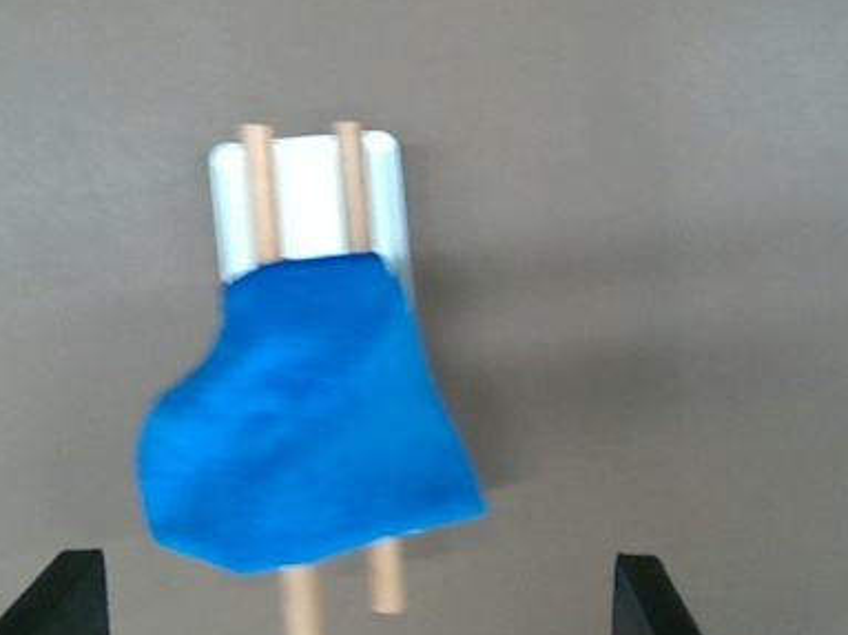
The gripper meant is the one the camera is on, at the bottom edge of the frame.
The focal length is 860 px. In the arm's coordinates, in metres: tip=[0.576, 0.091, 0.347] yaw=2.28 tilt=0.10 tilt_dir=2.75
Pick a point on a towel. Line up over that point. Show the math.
Towel: pixel (302, 450)
Where the gripper would land: (347, 405)
Gap right in the picture ≈ -0.020 m
Gap up in the picture ≈ -0.019 m
Picture right, in the arm's axes = (cos(yaw), sin(yaw)) = (cos(2.28), sin(2.28)) = (-0.651, 0.759)
Picture up, in the arm's axes = (-sin(yaw), cos(yaw)) = (-0.759, -0.651)
Move = gap right · picture right + gap up · picture up = -0.020 · (-0.651, 0.759) + (-0.019) · (-0.759, -0.651) = (0.027, -0.003) m
New position = tip + move = (0.576, 0.091) + (0.027, -0.003) = (0.603, 0.088) m
Length of the move = √(0.027² + (-0.003)²) = 0.027 m
Already lined up (within 0.02 m)? 0.027 ≥ 0.02, so no
